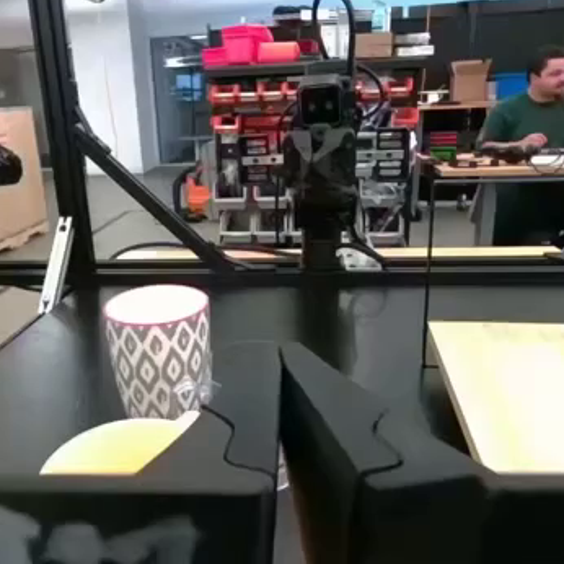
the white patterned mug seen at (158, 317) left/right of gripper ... left
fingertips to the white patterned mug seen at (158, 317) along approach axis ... 0.192 metres
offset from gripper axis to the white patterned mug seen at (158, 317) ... left by 0.051 metres and down by 0.080 metres
